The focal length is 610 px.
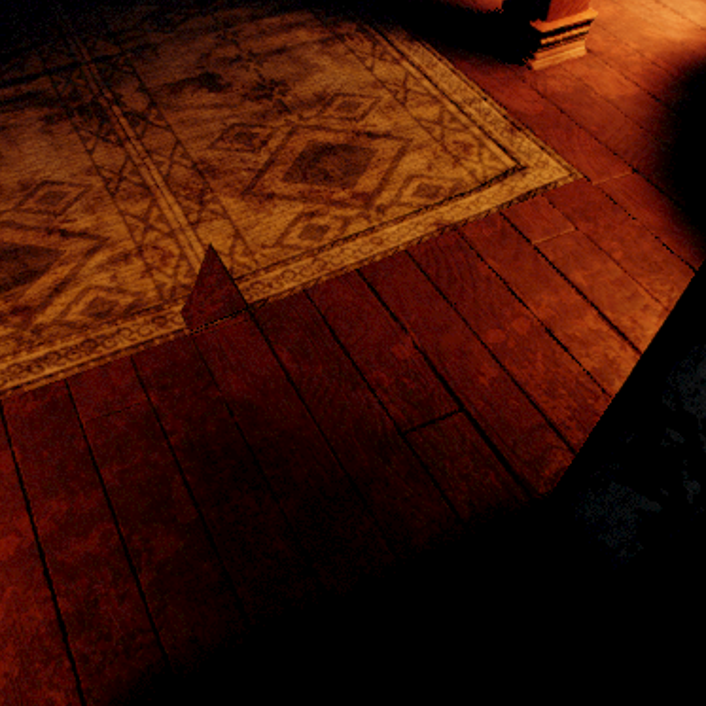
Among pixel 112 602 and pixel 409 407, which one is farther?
pixel 409 407

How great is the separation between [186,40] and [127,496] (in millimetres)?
2874

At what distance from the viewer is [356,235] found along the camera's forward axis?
9.00 feet

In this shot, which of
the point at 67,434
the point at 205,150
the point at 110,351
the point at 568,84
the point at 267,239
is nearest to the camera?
the point at 67,434

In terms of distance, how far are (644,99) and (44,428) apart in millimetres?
3337

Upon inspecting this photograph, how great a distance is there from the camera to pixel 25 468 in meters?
2.00

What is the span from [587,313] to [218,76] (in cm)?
235

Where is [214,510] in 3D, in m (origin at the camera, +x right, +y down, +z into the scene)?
(-0.46, 0.52, 1.92)

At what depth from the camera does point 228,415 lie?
2159mm

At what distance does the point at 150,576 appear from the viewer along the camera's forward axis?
177cm

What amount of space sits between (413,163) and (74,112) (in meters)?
1.76

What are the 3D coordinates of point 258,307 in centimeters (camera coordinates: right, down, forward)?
(-38, -17, 247)

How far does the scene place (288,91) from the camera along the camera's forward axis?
344 centimetres

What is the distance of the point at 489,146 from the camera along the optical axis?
10.4 feet

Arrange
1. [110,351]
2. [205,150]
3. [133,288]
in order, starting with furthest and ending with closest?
1. [205,150]
2. [133,288]
3. [110,351]

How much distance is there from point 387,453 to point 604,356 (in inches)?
37.0

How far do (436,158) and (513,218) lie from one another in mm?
517

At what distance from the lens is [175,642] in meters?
1.64

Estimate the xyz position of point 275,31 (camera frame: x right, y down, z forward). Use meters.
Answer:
(-0.46, -1.81, 3.83)

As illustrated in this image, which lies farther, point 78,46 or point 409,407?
point 78,46

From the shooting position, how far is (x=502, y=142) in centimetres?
318

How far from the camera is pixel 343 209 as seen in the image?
2851mm

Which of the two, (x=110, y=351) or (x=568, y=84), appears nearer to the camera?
(x=110, y=351)
